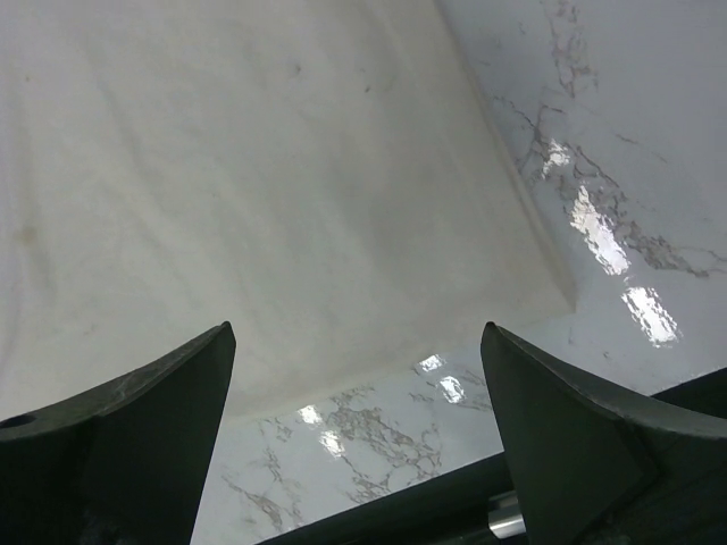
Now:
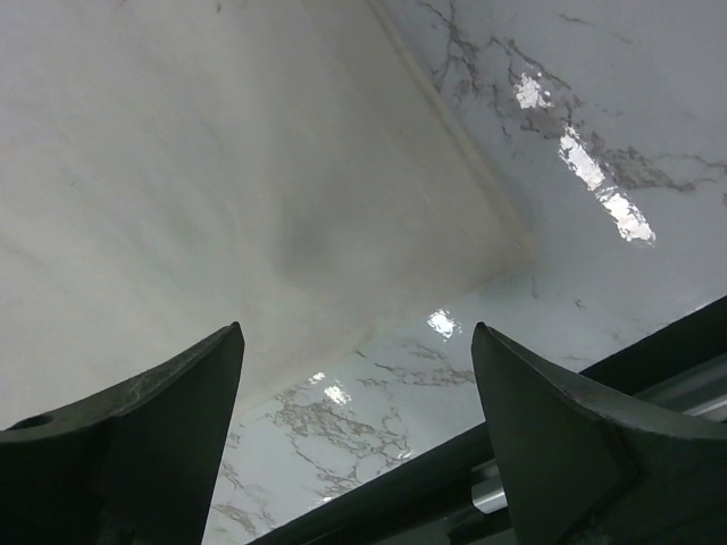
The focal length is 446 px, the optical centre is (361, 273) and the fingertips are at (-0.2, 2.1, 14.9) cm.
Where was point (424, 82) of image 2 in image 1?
[509, 165]
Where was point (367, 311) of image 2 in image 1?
[428, 332]
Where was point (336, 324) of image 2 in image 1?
[400, 341]
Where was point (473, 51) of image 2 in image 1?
[549, 150]
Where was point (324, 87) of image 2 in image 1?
[432, 156]
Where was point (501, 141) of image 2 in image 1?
[561, 216]
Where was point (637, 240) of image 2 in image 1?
[659, 311]
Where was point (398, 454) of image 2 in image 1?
[429, 468]
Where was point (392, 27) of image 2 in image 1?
[492, 124]
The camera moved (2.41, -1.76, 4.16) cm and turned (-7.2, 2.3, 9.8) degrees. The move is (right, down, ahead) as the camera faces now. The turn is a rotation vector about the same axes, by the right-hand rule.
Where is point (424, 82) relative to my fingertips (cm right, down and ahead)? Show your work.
In image 1: (509, 165)
Lens distortion: small
Without the rotation = (509, 165) rotated by (7.2, -2.3, -9.8) degrees = (469, 82)
Shift in x = 469 − 424 = 45 px
Pixels from centre = 469 − 361 = 108 px
Depth = (focal length × move right − pixels from centre × move ahead) ÷ shift = (446 × 2.41 − 108 × 4.16) ÷ 45 = (1074.86 − 449.28) ÷ 45 = 625.58 ÷ 45 = 13.9 cm
Right of the camera = (x − centre x) × depth ÷ focal length = (424 − 361) × 13.9 ÷ 446 = 2.0 cm
Down from the camera = (y − centre y) × depth ÷ focal length = (82 − 273) × 13.9 ÷ 446 = -6.0 cm
Offset = (right, down, depth) − fingertips = (2.0, -6.0, 13.9) − (-0.2, 2.1, 14.9) = (2.2, -8.1, -1.0) cm
Would closing now pinch that exact spot? no
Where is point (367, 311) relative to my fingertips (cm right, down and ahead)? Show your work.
In image 1: (428, 332)
Lens distortion: small
Without the rotation = (428, 332) rotated by (7.2, -2.3, -9.8) degrees = (414, 265)
Shift in x = 414 − 367 = 47 px
Pixels from centre = 414 − 361 = 53 px
Depth = (focal length × move right − pixels from centre × move ahead) ÷ shift = (446 × 2.41 − 53 × 4.16) ÷ 47 = (1074.86 − 220.48) ÷ 47 = 854.38 ÷ 47 = 18.2 cm
Right of the camera = (x − centre x) × depth ÷ focal length = (367 − 361) × 18.2 ÷ 446 = 0.2 cm
Down from the camera = (y − centre y) × depth ÷ focal length = (311 − 273) × 18.2 ÷ 446 = 1.6 cm
Offset = (right, down, depth) − fingertips = (0.2, 1.6, 18.2) − (-0.2, 2.1, 14.9) = (0.4, -0.5, 3.3) cm
Would closing now pinch that exact spot? no
